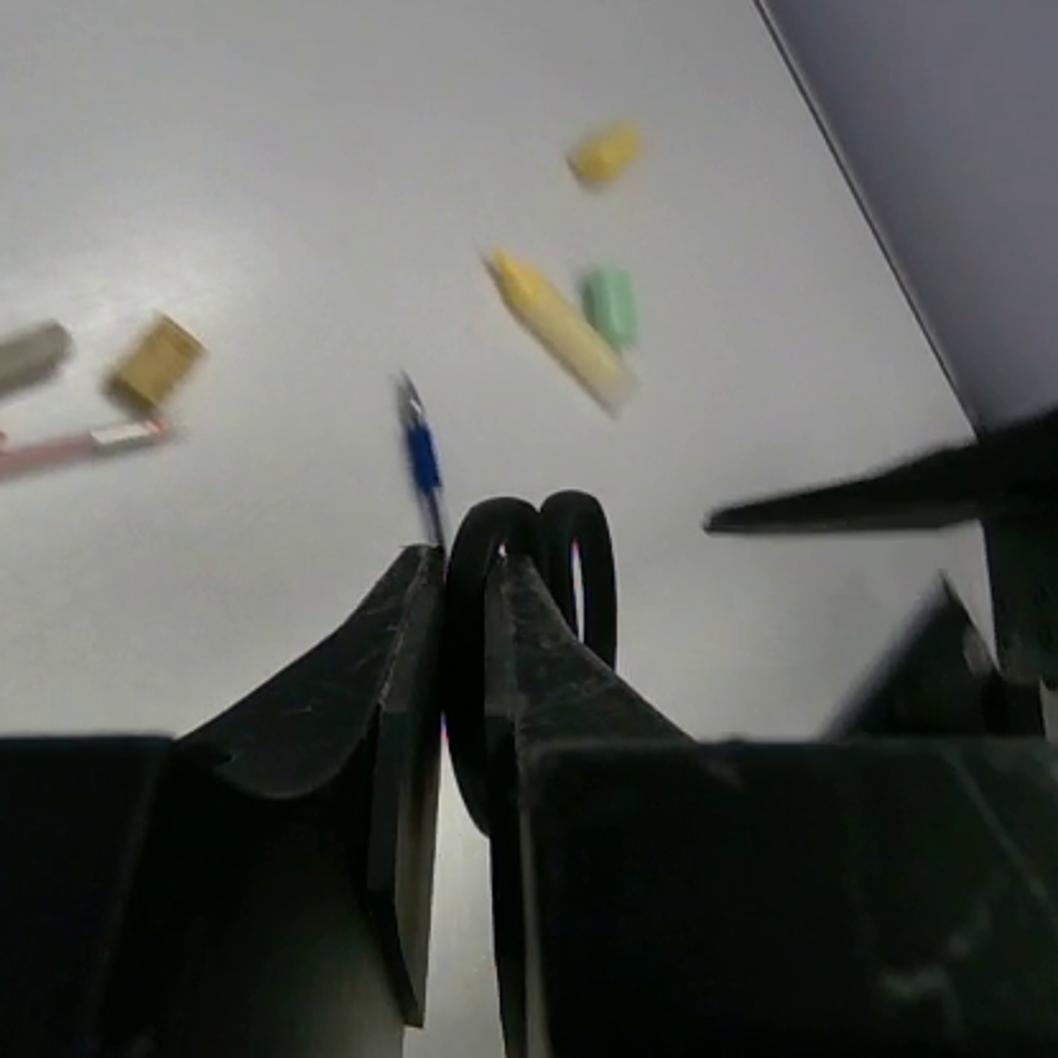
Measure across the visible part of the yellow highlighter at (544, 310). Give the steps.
True size ~ 10.3 cm
Edge pixels: (492, 256), (628, 398)
Size in pixels = sqrt((628 - 492)**2 + (398 - 256)**2) = 197 px
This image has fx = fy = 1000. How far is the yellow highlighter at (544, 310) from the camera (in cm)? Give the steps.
Distance = focal length * true size / size in pixels = 1000 * 10.3 / 197 = 52.3 cm
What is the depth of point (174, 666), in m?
0.36
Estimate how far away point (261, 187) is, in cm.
43.5
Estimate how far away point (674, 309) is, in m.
0.57
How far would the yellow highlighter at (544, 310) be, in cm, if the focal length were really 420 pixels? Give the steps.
Distance = focal length * true size / size in pixels = 420 * 10.3 / 197 = 22.0 cm
